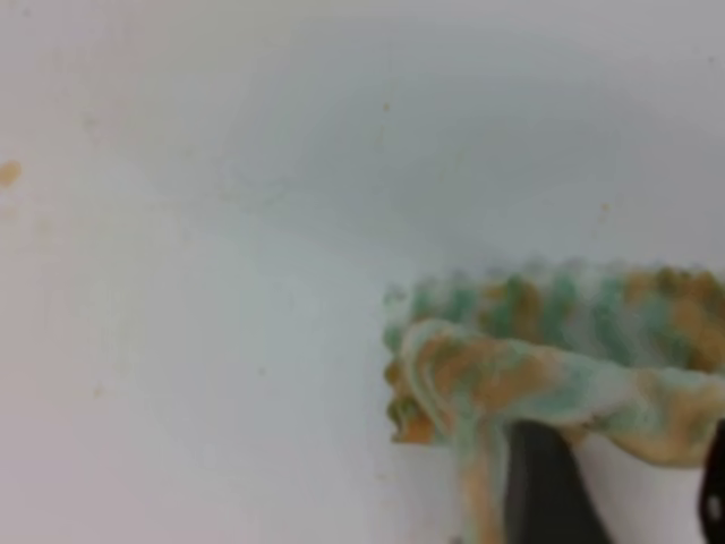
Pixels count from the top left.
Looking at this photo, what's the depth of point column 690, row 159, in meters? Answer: around 0.215 meters
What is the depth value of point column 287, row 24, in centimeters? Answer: around 23.6 centimeters
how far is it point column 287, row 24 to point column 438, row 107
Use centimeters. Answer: around 6.0 centimeters
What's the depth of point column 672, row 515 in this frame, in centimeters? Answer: around 18.9 centimeters
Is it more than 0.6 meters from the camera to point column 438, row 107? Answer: no
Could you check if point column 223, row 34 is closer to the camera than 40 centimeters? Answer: yes
